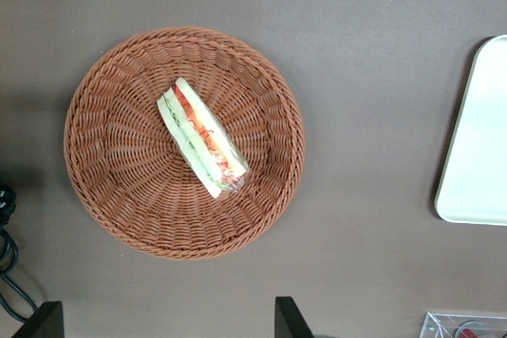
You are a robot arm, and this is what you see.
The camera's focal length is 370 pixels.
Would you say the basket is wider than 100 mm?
Yes
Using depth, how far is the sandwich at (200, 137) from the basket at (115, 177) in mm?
Around 161 mm
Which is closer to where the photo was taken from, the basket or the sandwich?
The sandwich
